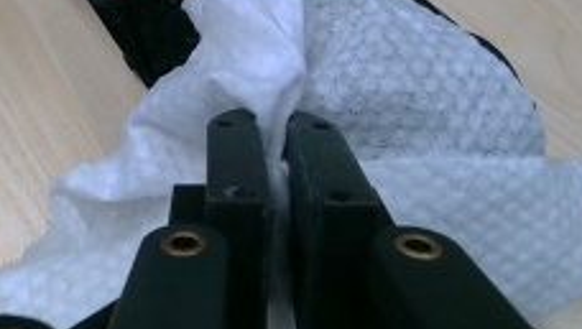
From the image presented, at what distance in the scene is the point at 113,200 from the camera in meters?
0.092

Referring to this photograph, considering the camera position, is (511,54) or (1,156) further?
(511,54)

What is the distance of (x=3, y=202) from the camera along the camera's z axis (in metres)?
0.140

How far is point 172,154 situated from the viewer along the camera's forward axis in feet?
0.315

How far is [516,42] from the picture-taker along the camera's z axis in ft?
0.615

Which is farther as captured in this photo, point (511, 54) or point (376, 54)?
point (511, 54)

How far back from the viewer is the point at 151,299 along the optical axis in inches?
2.20

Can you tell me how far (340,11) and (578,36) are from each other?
0.408 ft

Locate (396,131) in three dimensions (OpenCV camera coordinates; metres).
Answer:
(0.018, -0.006, 0.098)

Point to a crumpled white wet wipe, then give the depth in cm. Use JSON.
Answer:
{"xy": [437, 77], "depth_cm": 9.7}

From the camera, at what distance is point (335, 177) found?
0.074 meters

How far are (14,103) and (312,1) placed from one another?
0.103m

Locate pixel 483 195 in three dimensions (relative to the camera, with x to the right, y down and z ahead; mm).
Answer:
(31, 5, 97)

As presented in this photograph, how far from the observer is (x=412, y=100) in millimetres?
97

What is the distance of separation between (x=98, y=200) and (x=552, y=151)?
0.129 m

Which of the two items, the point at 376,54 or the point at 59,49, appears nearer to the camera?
the point at 376,54

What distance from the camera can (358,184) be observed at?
7.2 cm

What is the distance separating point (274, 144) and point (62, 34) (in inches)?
4.46
